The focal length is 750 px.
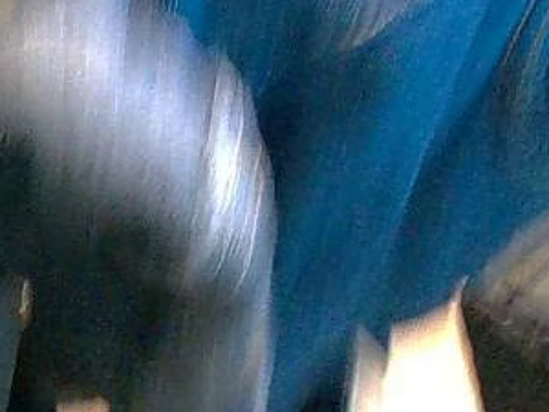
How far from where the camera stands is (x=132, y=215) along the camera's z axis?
9.1cm

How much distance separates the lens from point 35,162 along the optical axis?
87 mm

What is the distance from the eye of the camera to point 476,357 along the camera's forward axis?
0.112 metres

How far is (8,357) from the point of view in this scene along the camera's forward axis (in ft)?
0.282

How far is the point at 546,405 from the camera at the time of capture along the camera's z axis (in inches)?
3.62

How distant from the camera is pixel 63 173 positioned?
0.288 ft

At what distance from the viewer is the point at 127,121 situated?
8.5 centimetres
